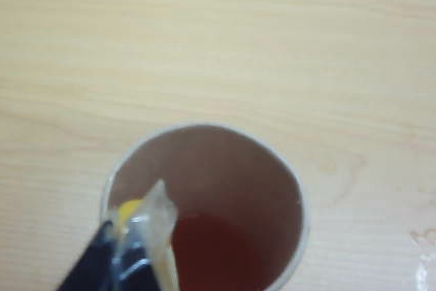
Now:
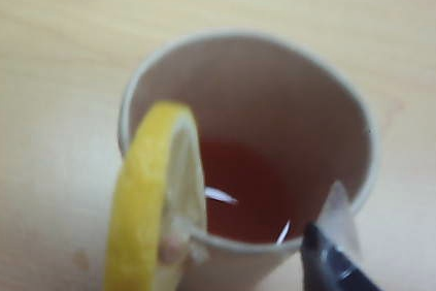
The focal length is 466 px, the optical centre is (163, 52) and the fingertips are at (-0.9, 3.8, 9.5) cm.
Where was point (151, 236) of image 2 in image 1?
out of view
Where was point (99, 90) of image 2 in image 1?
[93, 174]
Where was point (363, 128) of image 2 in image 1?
[298, 200]
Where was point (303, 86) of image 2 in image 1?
[253, 166]
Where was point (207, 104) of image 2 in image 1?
[179, 185]
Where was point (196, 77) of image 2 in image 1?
[166, 164]
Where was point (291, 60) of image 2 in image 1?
[241, 145]
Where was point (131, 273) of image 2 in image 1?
out of view
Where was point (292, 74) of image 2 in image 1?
[243, 157]
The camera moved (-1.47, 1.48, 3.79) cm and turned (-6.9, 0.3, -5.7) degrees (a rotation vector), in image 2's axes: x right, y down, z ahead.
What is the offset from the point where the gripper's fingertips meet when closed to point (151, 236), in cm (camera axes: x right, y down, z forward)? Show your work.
Same point in image 1: out of view, so can't triangulate
Depth ≈ 8.9 cm
Right of the camera = (x - centre x) × depth / focal length = (151 - 163) × 8.9 / 466 = -0.2 cm
Down from the camera = (y - centre y) × depth / focal length = (236 - 52) × 8.9 / 466 = 3.5 cm
From the fingertips = (right, down, depth) - fingertips = (-0.2, 3.5, 8.9) - (-0.9, 3.8, 9.5) = (0.7, -0.3, -0.6) cm
Between the fingers? yes
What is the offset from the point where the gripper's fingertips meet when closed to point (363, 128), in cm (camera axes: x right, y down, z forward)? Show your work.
Same point in image 1: (298, 200)
Lens distortion: small
With the camera's turn undone = (298, 200) rotated by (6.9, -0.3, 5.7) degrees = (279, 152)
Shift in x = 279 - 363 = -84 px
Pixels from centre = 279 - 163 = 116 px
Depth = (focal length × move right - pixels from centre × move ahead) / shift = (466 × (-1.47) - 116 × 3.79) / (-84) = (-685.02 - 439.64) / (-84) = -1124.66 / (-84) = 13.4 cm
Right of the camera = (x - centre x) × depth / focal length = (363 - 163) × 13.4 / 466 = 5.8 cm
Down from the camera = (y - centre y) × depth / focal length = (128 - 52) × 13.4 / 466 = 2.2 cm
From the fingertips = (right, down, depth) - fingertips = (5.8, 2.2, 13.4) - (-0.9, 3.8, 9.5) = (6.7, -1.6, 3.9) cm
Between the fingers? no
